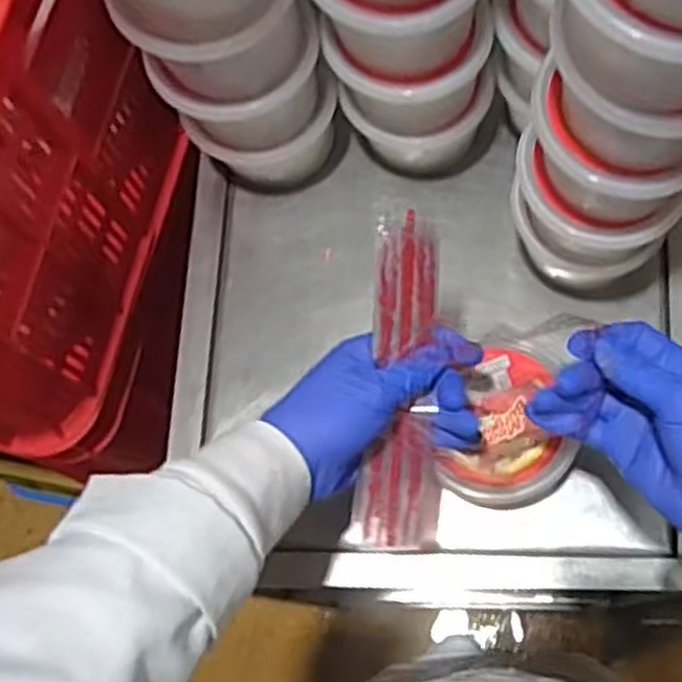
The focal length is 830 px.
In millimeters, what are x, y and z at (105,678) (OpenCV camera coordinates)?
(-98, 147, 374)

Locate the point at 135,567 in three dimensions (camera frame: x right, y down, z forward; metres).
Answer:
(-0.090, 0.105, 0.398)

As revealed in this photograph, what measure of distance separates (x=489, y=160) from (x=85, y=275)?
34.4 cm

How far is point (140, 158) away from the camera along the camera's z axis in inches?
30.67

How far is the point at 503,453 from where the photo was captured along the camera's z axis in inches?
22.08

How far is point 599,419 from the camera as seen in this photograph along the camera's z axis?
1.532ft

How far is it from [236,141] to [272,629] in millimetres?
898

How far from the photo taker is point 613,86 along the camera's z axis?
431mm

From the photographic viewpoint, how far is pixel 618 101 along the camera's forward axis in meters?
0.433

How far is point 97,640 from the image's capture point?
37.6 cm

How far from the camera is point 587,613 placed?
123.8 cm

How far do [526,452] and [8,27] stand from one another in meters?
0.406

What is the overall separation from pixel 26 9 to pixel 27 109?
65mm

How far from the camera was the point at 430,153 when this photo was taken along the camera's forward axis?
2.225ft

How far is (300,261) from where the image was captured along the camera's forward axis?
0.702 meters

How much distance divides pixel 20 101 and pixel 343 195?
23.2 cm

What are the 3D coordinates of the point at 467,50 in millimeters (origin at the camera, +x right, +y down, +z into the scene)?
(94, -202, 599)
